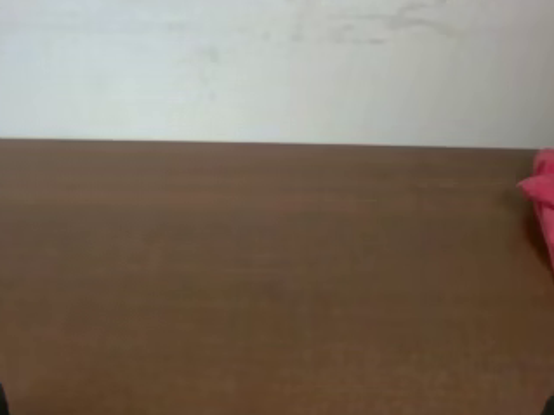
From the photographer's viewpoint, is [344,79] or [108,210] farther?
[344,79]

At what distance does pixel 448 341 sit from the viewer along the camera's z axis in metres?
0.359

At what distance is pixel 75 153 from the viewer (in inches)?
23.71

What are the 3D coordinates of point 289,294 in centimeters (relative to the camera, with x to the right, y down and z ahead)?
(0.9, 6.1, 39.8)

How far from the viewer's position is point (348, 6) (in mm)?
557

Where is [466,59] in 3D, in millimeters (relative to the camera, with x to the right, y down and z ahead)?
(195, -152, 580)

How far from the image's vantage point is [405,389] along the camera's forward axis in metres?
0.323

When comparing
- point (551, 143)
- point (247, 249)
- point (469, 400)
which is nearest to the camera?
point (469, 400)

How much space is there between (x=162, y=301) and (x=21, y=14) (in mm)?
362

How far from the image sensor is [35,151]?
60.5cm

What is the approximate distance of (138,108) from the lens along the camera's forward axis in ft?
2.013

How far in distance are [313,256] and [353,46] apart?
0.249 metres

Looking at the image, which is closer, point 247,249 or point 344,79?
point 247,249

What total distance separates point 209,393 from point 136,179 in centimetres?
28.4

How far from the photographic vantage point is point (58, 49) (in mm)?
583

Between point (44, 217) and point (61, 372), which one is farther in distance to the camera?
point (44, 217)

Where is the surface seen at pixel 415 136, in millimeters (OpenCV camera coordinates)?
(153, -79, 623)

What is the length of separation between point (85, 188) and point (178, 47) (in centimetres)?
17.4

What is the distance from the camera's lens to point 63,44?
0.580 metres

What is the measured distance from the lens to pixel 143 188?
53.2cm

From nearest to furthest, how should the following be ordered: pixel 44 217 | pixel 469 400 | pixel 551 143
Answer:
pixel 469 400 < pixel 44 217 < pixel 551 143

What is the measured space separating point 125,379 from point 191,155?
31.6cm

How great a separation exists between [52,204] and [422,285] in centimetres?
32.9
